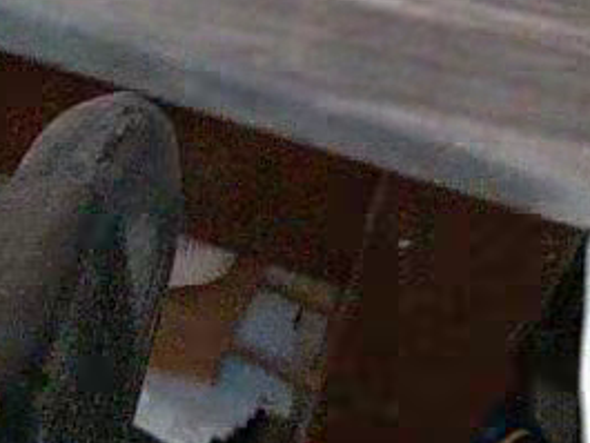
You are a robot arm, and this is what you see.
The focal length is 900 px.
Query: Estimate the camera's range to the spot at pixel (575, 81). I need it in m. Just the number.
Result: 0.297
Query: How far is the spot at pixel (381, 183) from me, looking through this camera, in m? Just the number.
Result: 0.273
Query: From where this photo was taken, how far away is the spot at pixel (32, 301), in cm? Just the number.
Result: 6.7
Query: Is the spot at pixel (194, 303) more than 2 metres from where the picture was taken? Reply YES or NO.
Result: NO
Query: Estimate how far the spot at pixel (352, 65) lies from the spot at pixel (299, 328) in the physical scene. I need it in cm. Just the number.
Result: 56.2
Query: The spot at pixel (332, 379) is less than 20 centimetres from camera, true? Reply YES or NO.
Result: NO
